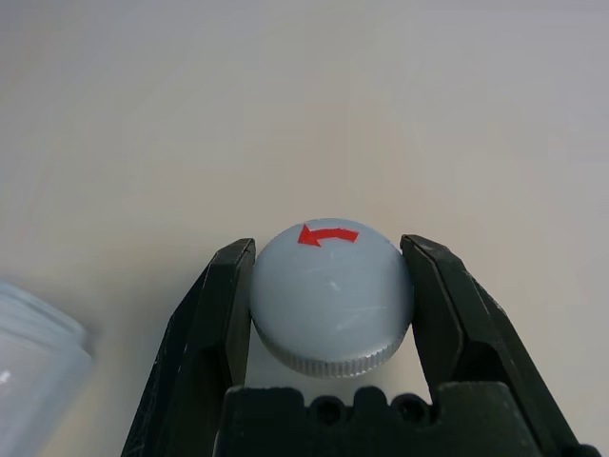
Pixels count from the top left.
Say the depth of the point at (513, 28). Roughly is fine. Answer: Around 29 cm.
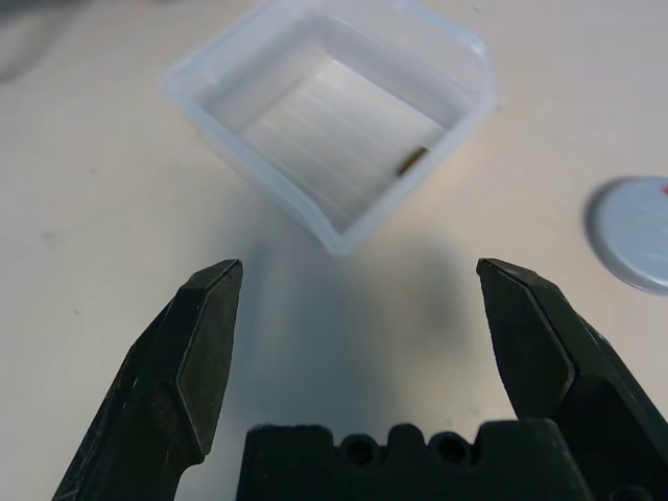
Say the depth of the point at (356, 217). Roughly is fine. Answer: Around 18 cm.
